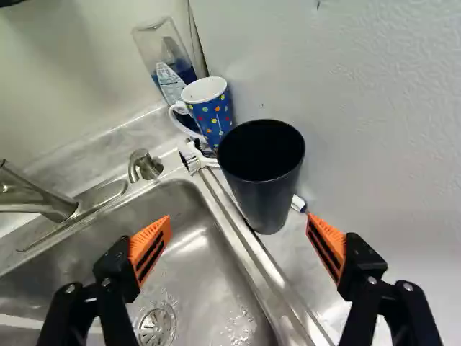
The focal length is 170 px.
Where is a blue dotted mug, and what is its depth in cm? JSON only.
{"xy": [205, 97], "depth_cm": 32.1}
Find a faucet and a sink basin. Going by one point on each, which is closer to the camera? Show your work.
Faucet: pixel (151, 167), depth ≈ 40.0 cm
Sink basin: pixel (197, 288), depth ≈ 44.3 cm
Depths: 40.0 < 44.3
Closer to the camera: faucet
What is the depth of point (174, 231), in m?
0.493
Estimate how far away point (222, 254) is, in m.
0.463
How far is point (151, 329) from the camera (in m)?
0.418
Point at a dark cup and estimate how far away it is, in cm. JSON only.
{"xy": [261, 153], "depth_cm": 22.5}
